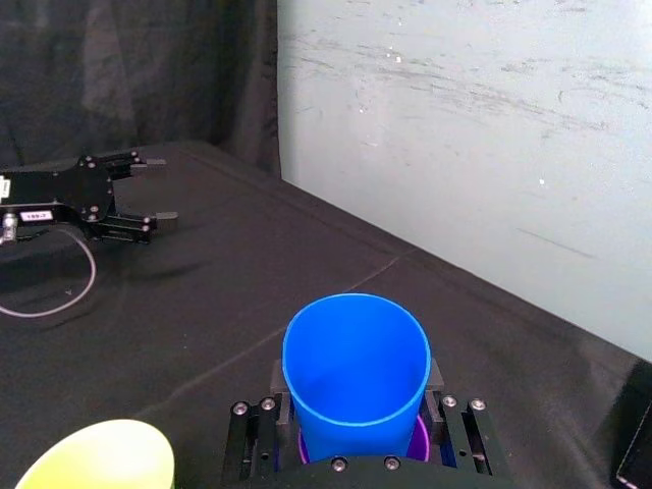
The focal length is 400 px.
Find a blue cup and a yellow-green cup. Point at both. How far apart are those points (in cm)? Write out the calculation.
Blue cup: pixel (357, 351), depth ≈ 18.9 cm
Yellow-green cup: pixel (116, 453), depth ≈ 19.8 cm
Gap across the image ≈ 13.1 cm
Depth gap = 19.8 - 18.9 = 0.9 cm
Straight-line distance = √(gap across the image² + depth gap²) = √(13.1² + 0.9²) = 13.1 cm
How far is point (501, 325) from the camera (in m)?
0.394
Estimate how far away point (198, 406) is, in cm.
29.9
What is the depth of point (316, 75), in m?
0.920
